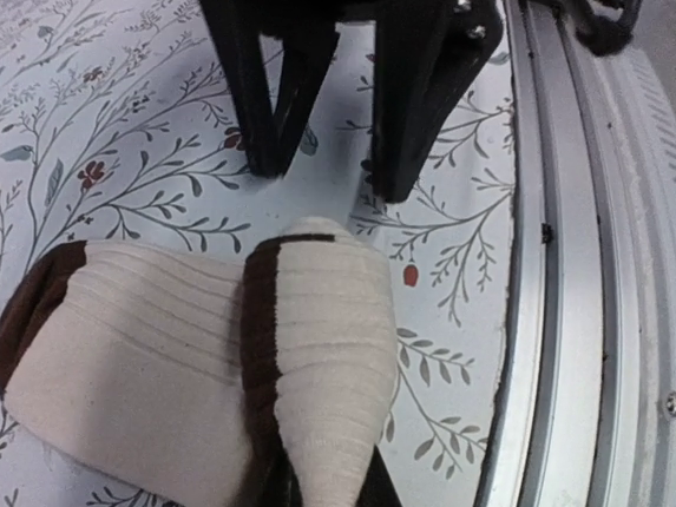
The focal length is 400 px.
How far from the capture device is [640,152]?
17.7 centimetres

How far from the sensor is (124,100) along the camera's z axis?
0.598 ft

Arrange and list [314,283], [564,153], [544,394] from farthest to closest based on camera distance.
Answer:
[564,153] > [544,394] > [314,283]

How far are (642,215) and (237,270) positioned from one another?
0.184m

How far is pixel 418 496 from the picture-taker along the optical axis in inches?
4.12

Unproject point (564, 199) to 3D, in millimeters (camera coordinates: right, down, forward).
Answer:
(101, -24, 160)

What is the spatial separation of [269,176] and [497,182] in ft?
0.312

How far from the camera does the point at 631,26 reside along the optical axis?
262 mm

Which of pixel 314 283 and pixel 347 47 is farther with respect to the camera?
pixel 347 47

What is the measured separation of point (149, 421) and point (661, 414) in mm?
182

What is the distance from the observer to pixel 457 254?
0.144 meters

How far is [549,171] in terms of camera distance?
0.168 m

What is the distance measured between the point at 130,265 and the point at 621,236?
0.199m

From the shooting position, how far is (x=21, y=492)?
0.307 ft

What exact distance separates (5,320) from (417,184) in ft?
0.541

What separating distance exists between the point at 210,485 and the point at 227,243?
0.083 meters

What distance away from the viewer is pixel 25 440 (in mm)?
103

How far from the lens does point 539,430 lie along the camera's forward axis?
0.375ft

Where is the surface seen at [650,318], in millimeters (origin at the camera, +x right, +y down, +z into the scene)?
(130, 27, 132)

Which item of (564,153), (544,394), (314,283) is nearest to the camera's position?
(314,283)

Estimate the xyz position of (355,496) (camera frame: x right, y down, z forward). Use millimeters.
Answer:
(4, 48, 70)

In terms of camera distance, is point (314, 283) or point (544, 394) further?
point (544, 394)
